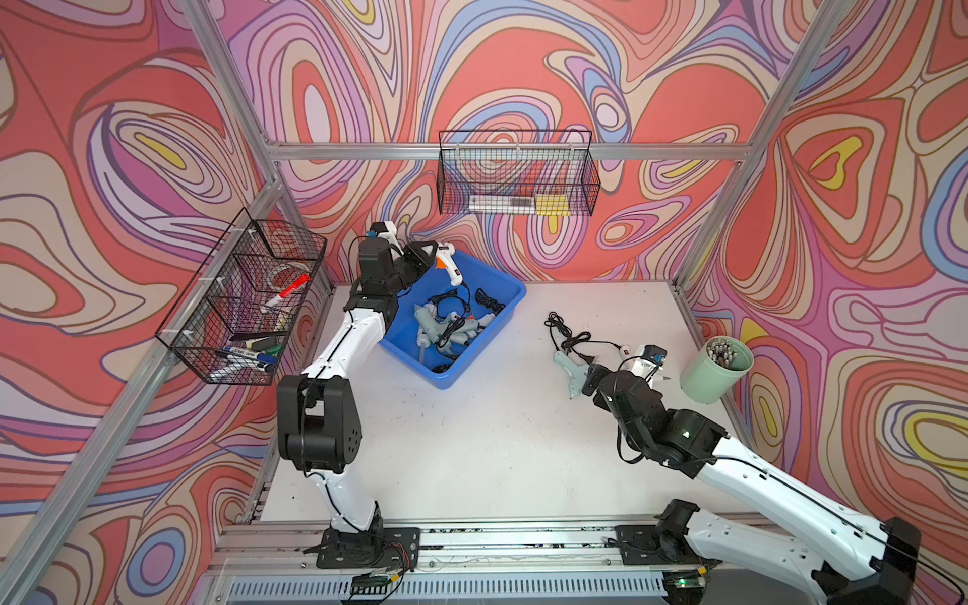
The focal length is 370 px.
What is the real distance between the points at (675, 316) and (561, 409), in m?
0.504
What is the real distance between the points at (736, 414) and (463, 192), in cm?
95.2
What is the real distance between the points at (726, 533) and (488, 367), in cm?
61.9
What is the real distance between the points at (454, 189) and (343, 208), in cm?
32.3
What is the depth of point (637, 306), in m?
1.194
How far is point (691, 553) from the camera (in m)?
0.636
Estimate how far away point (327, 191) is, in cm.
100.8
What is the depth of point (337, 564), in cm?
72.7
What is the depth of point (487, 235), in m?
1.135
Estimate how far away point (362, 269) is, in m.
0.671
